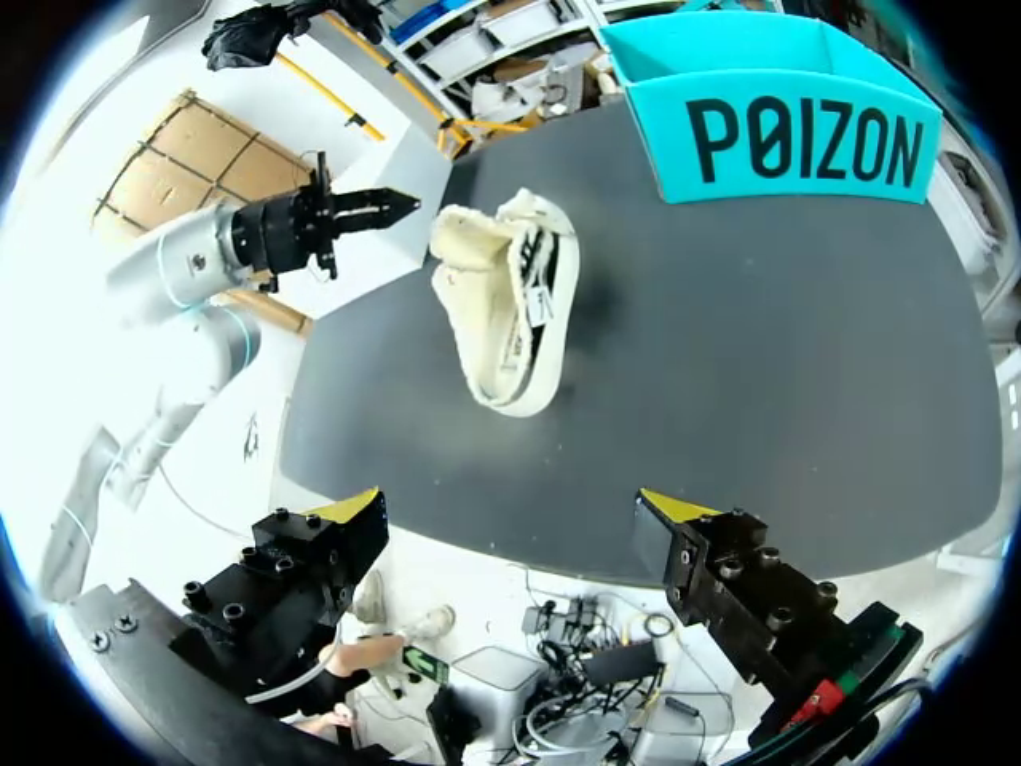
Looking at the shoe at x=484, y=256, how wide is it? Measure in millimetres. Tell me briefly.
Close to 126 millimetres.
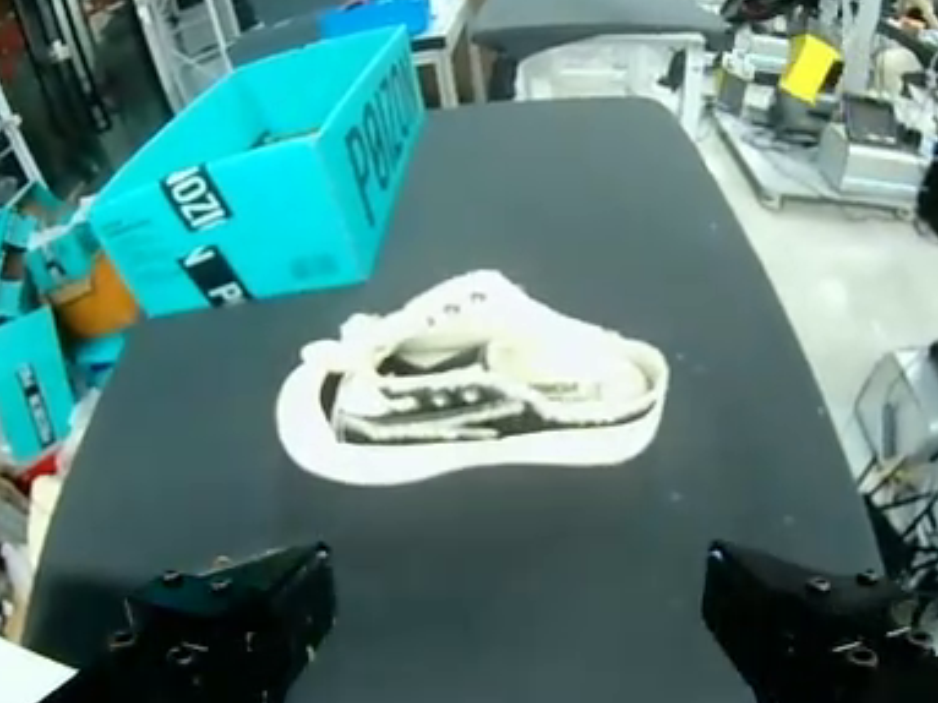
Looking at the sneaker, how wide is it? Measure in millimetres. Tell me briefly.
Close to 123 millimetres.
